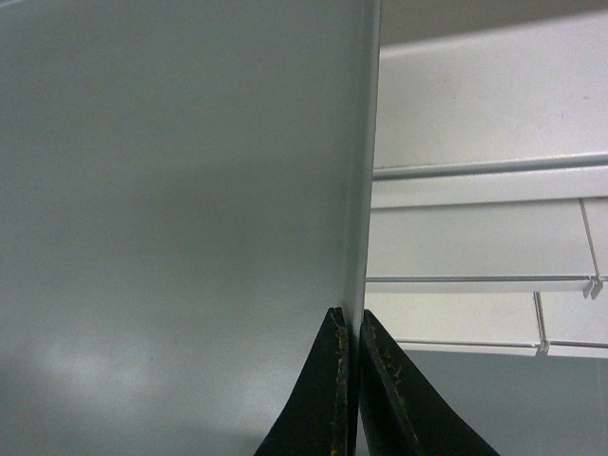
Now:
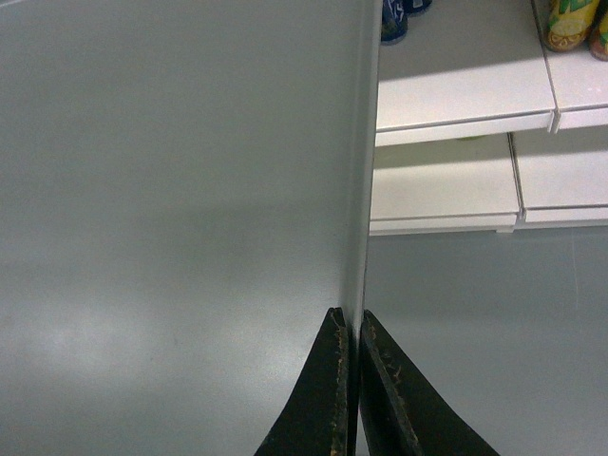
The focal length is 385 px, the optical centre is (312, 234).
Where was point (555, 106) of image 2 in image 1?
[595, 273]
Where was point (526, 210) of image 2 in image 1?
[549, 344]
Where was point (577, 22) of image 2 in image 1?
out of view
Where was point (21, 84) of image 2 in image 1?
out of view
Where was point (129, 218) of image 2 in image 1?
out of view
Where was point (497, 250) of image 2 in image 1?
[511, 368]
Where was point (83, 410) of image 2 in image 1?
out of view
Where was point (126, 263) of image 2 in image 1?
out of view
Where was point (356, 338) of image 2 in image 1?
on the gripper
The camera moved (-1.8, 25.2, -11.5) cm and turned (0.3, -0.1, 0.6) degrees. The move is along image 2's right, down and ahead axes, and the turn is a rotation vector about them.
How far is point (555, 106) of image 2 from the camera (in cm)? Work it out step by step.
In image 1: (595, 273)
Lens distortion: small
Corrected for the turn = (595, 273) rotated by (-0.3, 0.1, -0.6) degrees = (597, 272)
Shift in y = 272 − 106 = 166 px
Pixels from centre = 272 − 234 = 38 px
Depth = (focal length × move down − pixels from centre × move ahead) / shift = (385 × 25.2 − 38 × (-11.5)) / 166 = (9702 − (-437)) / 166 = 10139 / 166 = 61.1 cm
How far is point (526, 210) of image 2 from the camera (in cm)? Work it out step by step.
In image 1: (549, 344)
Lens distortion: small
Corrected for the turn = (549, 344) rotated by (-0.3, 0.1, -0.6) degrees = (551, 344)
Shift in y = 344 − 210 = 134 px
Pixels from centre = 344 − 234 = 110 px
Depth = (focal length × move down − pixels from centre × move ahead) / shift = (385 × 25.2 − 110 × (-11.5)) / 134 = (9702 − (-1265)) / 134 = 10967 / 134 = 81.8 cm
